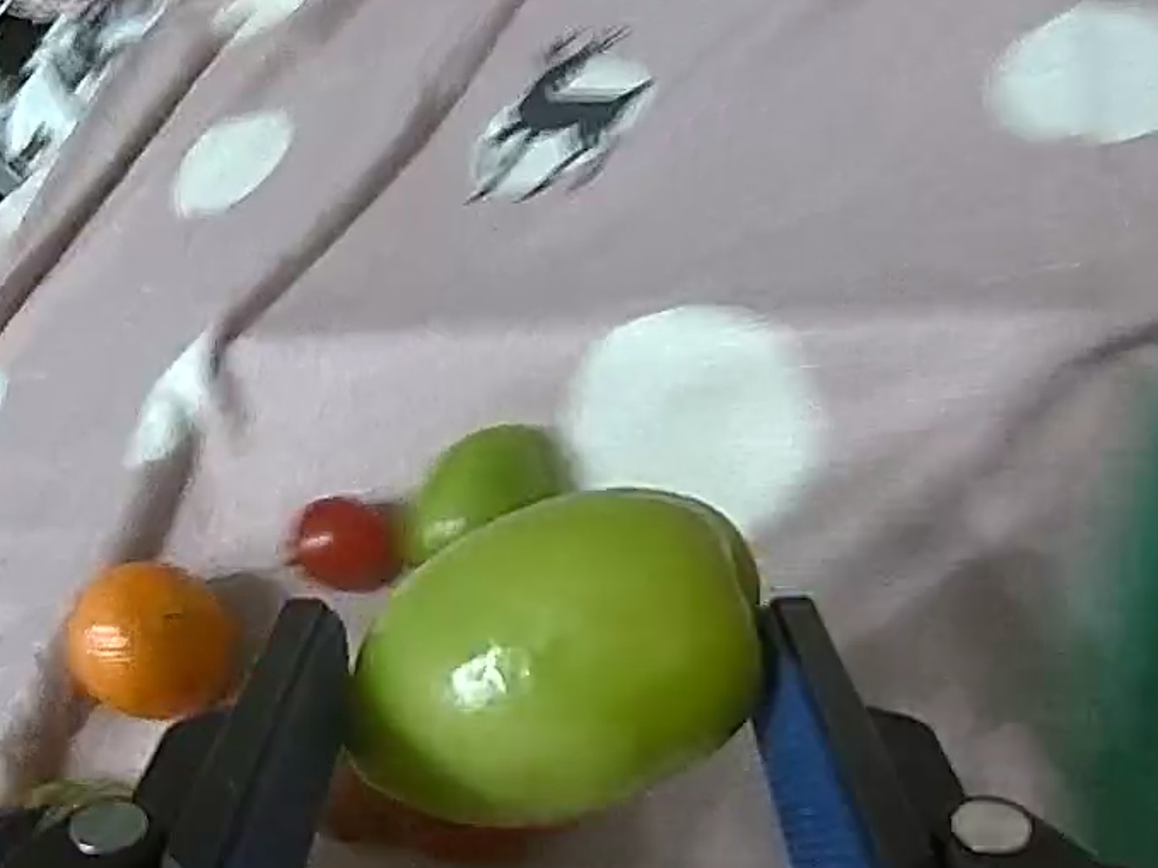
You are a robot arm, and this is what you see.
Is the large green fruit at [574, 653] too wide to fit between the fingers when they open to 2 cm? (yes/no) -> Yes.
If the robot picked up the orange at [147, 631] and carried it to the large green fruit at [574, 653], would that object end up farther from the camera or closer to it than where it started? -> Closer.
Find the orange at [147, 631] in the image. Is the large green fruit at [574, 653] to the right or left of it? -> Right.
